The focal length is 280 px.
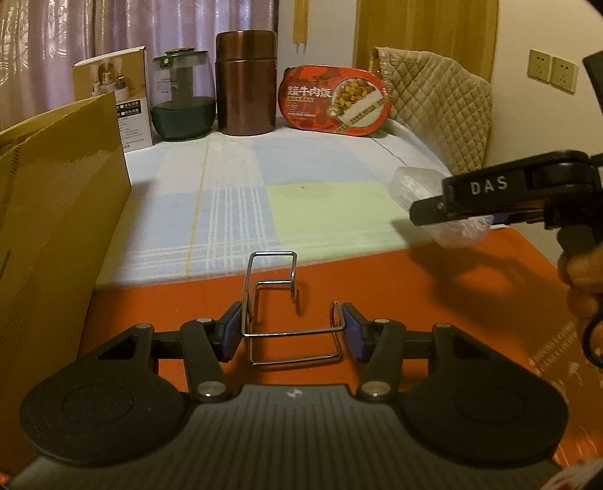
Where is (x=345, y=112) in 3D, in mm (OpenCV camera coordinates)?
(94, -237, 481)

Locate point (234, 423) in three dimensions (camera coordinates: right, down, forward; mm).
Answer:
(-13, 38, 49)

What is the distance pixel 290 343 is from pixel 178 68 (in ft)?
1.48

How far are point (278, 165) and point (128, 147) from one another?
0.28 metres

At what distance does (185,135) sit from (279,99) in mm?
189

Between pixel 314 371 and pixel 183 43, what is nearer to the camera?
pixel 314 371

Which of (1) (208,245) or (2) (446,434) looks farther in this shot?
(1) (208,245)

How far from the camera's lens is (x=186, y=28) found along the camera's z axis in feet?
3.13

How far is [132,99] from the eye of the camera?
0.38 m

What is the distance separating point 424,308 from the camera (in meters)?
0.19

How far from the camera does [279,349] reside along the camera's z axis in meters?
0.17

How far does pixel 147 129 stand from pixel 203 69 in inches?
5.68

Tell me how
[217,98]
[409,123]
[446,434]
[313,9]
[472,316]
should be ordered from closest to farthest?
[446,434], [472,316], [217,98], [409,123], [313,9]

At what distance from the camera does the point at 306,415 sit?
5.2 cm

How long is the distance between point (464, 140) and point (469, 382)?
0.80 m

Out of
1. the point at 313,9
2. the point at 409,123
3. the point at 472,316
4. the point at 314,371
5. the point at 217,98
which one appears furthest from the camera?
the point at 313,9

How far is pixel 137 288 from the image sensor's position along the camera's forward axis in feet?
0.64

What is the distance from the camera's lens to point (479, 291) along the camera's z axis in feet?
0.67

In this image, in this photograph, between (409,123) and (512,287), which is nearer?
(512,287)

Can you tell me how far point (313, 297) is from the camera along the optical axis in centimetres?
20.0

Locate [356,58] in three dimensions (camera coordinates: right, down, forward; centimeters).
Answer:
(13.9, -41.2, 53.4)

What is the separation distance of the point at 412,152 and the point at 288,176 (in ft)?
0.81

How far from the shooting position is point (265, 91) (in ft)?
1.48
